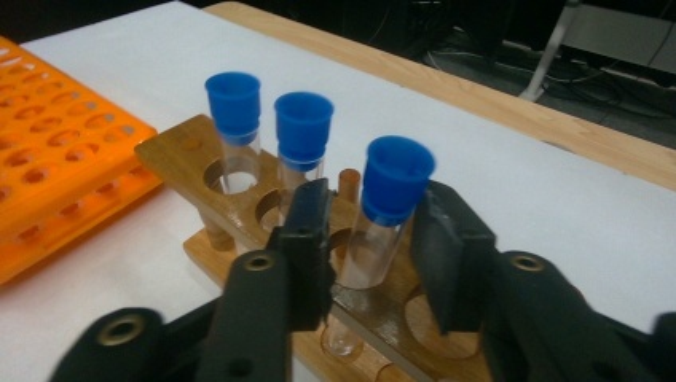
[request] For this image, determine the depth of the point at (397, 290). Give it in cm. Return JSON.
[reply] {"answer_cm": 10.1}
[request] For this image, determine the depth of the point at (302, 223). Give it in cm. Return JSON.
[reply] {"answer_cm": 7.4}
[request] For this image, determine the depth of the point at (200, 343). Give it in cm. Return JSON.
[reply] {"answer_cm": 6.5}
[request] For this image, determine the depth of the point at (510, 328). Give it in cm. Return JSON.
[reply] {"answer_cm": 6.2}
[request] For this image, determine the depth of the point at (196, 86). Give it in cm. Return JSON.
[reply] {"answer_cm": 34.7}
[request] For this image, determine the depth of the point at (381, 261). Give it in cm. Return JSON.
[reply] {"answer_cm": 9.6}
